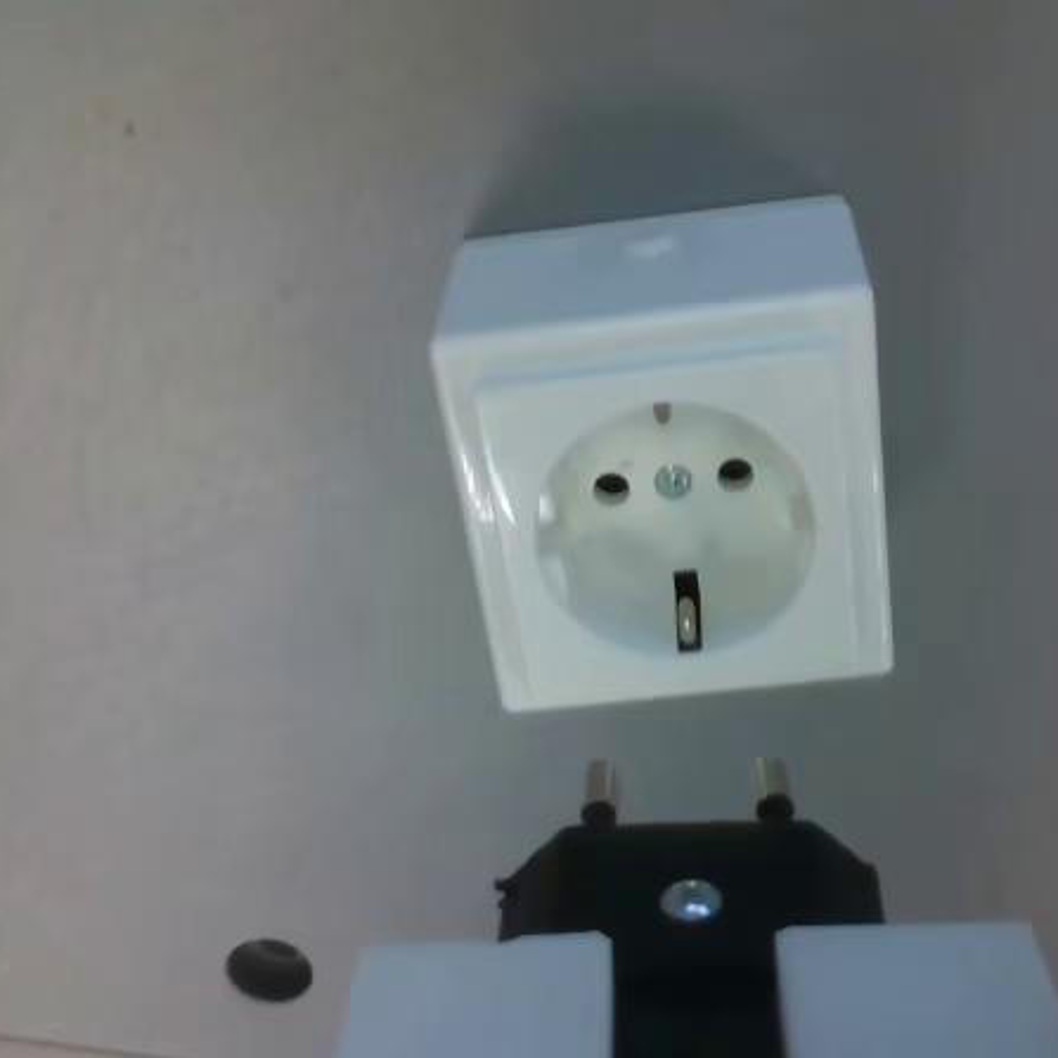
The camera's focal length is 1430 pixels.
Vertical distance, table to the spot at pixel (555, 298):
0.038 m.
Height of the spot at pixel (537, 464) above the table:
0.051 m.
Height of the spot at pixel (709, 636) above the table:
0.047 m.
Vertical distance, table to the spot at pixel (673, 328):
0.049 m.
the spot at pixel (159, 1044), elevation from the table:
0.000 m.
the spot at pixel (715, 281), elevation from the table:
0.038 m.
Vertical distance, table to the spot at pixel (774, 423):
0.050 m.
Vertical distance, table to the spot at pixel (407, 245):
0.000 m.
